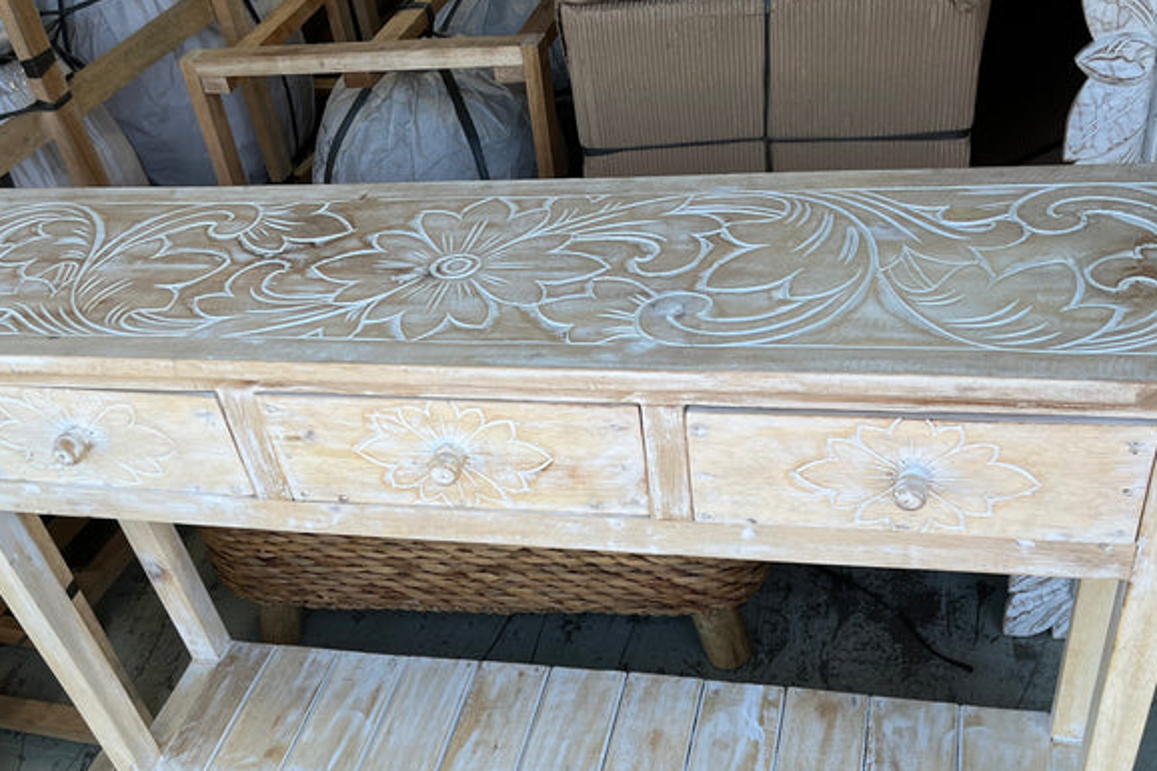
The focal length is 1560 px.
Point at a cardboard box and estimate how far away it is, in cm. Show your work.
Location: (779, 157)
Opposite edges: (583, 165), (967, 153)
Size in pixels = √((967 - 583)² + (165 - 153)²) = 384 px
Physical size ≈ 45.3 cm
Depth = focal length · physical size / size in pixels = 1560 · 45.3 / 384 = 184.0 cm
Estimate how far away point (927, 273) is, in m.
1.37
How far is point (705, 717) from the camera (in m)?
1.86
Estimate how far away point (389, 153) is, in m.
2.10
